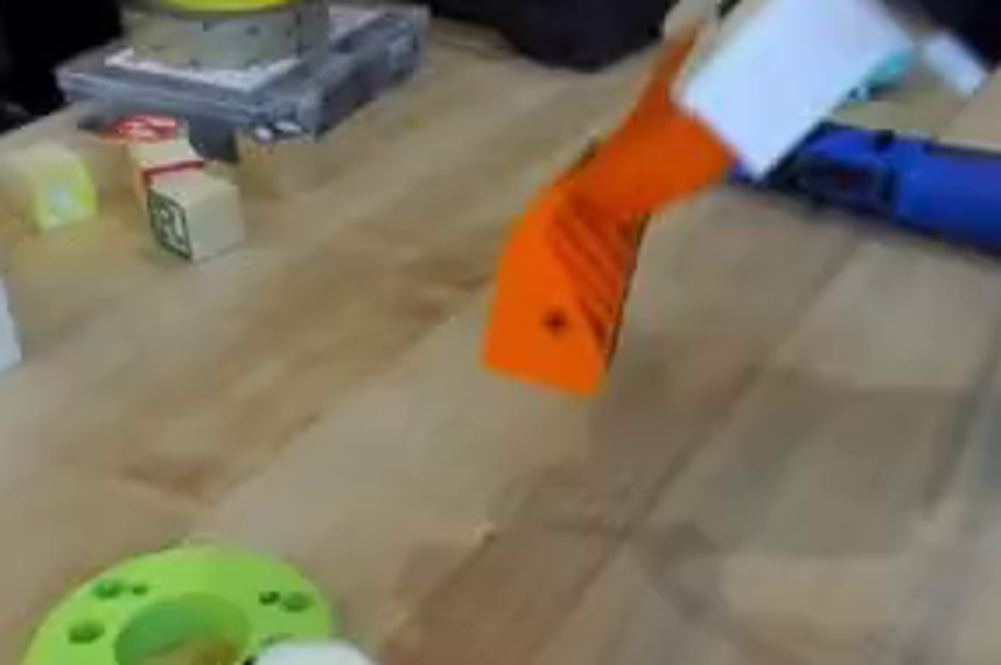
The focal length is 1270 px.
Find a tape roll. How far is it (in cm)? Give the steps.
Location: (215, 12)
Edges: (124, 15), (327, 15)
Size in pixels = 327 - 124 = 203 px
True size ≈ 10.9 cm
Depth = focal length × true size / size in pixels = 1270 × 10.9 / 203 = 68.2 cm
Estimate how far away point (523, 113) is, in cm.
75.4
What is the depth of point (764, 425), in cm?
50.7
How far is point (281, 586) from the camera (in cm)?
39.2
